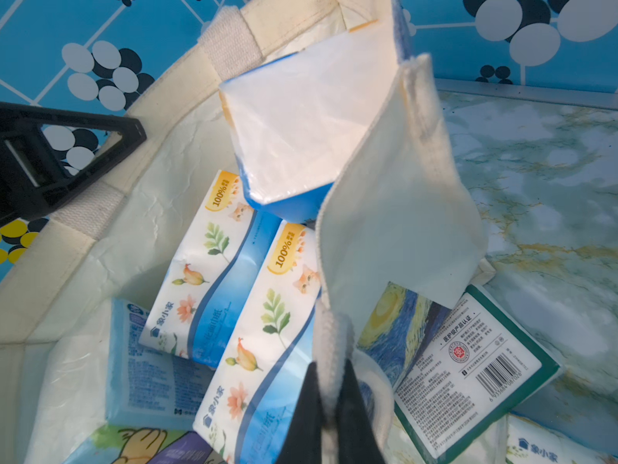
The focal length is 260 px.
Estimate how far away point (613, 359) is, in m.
0.24
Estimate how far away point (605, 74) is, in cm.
32.2
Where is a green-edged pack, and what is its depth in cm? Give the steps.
Position in the image: (467, 371)
Opposite edges: (409, 436), (518, 324)
Size in the image = √((518 − 409)² + (436 − 324)²) = 156 px
Actual size ≈ 13.8 cm
Depth = focal length × actual size / size in the image = 260 × 13.8 / 156 = 23.0 cm
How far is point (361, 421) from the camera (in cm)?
6.6
